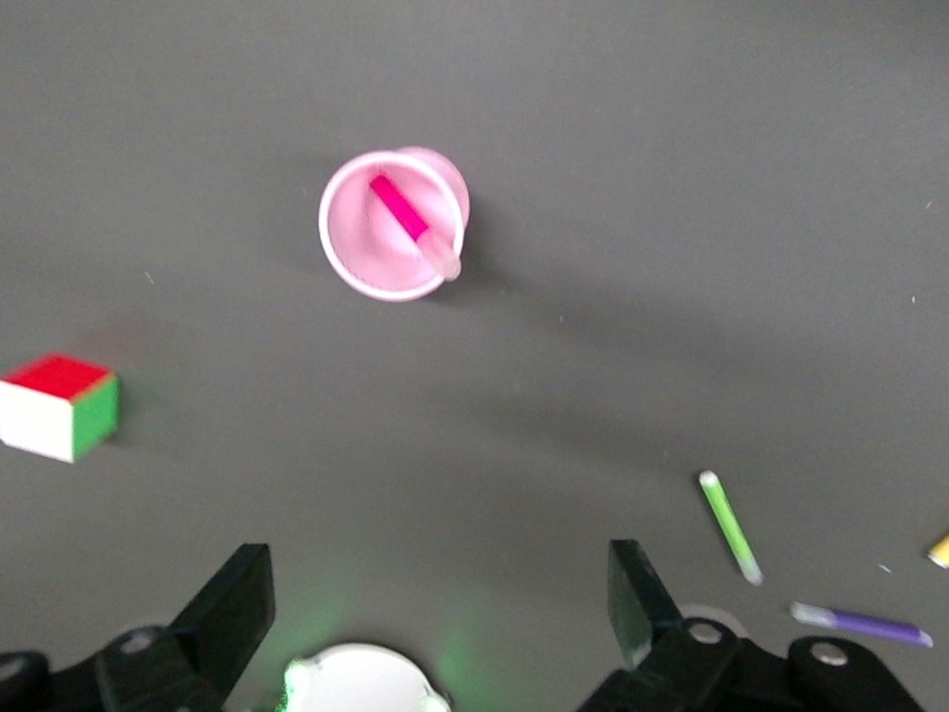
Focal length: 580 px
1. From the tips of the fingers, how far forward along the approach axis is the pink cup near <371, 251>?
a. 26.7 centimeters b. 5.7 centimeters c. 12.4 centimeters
a
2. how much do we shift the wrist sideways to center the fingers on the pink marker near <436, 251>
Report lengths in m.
Left by 0.016 meters
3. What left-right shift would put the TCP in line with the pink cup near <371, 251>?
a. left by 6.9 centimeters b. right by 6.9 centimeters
a
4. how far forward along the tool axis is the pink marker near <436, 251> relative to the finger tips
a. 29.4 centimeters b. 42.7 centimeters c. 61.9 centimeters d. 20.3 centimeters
d
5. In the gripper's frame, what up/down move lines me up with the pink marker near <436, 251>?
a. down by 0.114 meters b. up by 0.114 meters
b
